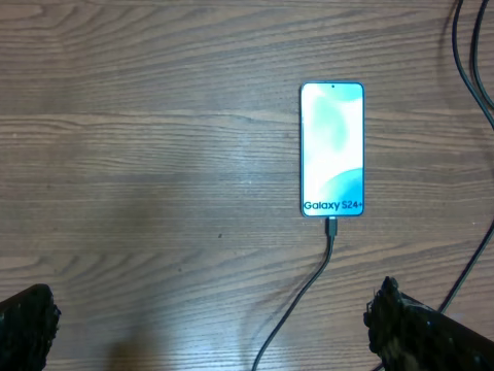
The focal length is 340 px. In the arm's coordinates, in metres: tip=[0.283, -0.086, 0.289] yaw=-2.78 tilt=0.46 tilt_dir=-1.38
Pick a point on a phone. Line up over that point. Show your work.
Phone: pixel (331, 98)
Where the gripper would land: (196, 212)
Error right in the picture ≈ 0.157 m
Error up in the picture ≈ 0.135 m
Picture right, in the arm's axes = (cos(yaw), sin(yaw)) = (cos(-2.78), sin(-2.78)) = (-0.935, -0.354)
Picture up, in the arm's axes = (-sin(yaw), cos(yaw)) = (0.354, -0.935)
Move = error right · picture right + error up · picture up = 0.157 · (-0.935, -0.354) + 0.135 · (0.354, -0.935) = (-0.099, -0.182) m
Target = tip + move = (0.283, -0.086) + (-0.099, -0.182) = (0.184, -0.268) m
Length of the move = √((-0.099)² + (-0.182)²) = 0.207 m
Lined up before moving (within 0.02 m)? 0.207 ≥ 0.02, so no
